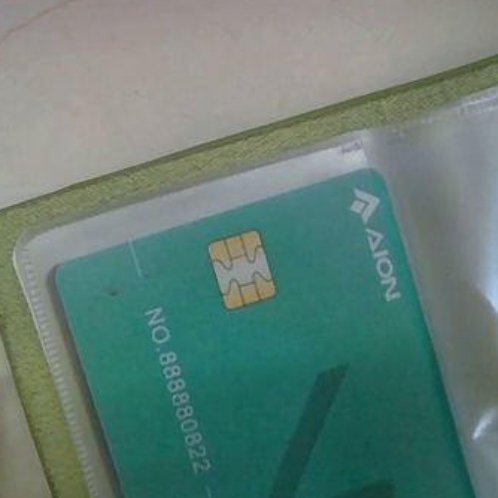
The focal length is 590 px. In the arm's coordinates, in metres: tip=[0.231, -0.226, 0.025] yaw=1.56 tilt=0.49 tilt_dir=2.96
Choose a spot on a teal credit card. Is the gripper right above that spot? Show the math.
Teal credit card: at (288, 395)
Where the gripper would land: (253, 388)
Error right in the picture ~ 0.005 m
Error up in the picture ~ 0.000 m
Picture right, in the arm's axes = (cos(yaw), sin(yaw)) = (cos(1.56), sin(1.56)) = (0.011, 1.000)
Picture up, in the arm's axes = (-sin(yaw), cos(yaw)) = (-1.000, 0.011)
Move = error right * picture right + error up * picture up = 0.005 * (0.011, 1.000) + 0.000 * (-1.000, 0.011) = (0.000, 0.005) m
Goal = tip + move = (0.231, -0.226) + (0.000, 0.005) = (0.231, -0.221) m
Length of the move = sqrt(0.000**2 + 0.005**2) = 0.005 m
Lined up (within 0.02 m)? 0.005 < 0.02, so yes
